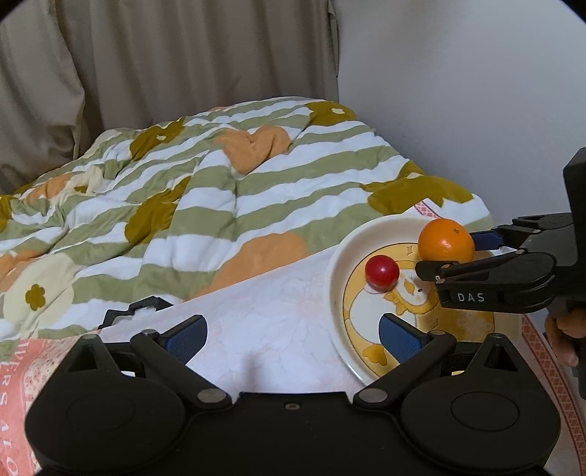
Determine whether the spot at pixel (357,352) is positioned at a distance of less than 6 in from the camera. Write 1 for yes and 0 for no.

0

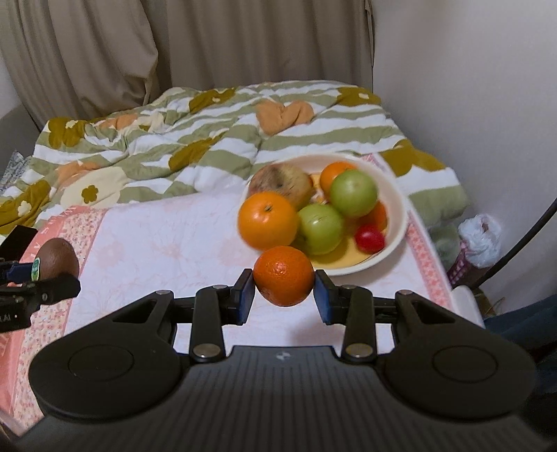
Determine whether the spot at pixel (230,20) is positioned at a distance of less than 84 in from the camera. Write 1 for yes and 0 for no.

1

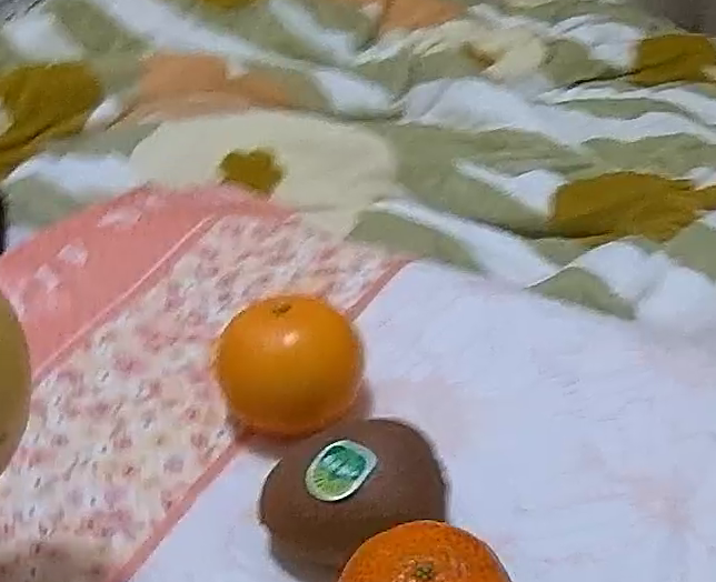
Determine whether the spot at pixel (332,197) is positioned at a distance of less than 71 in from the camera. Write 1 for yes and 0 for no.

1

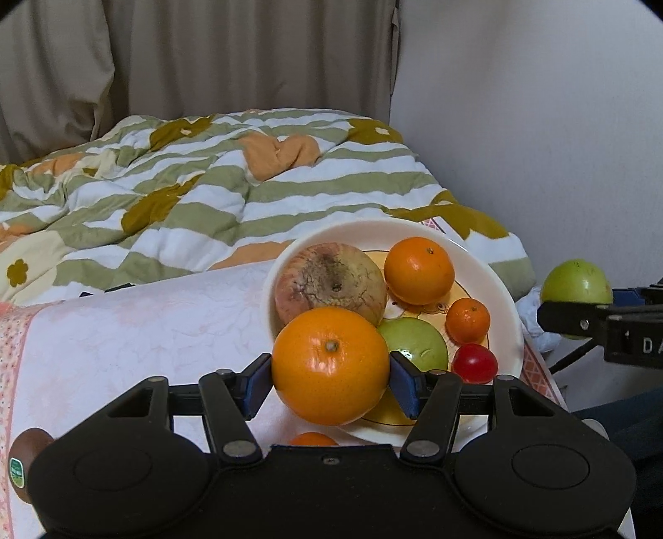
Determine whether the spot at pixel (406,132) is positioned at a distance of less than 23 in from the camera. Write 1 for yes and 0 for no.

0

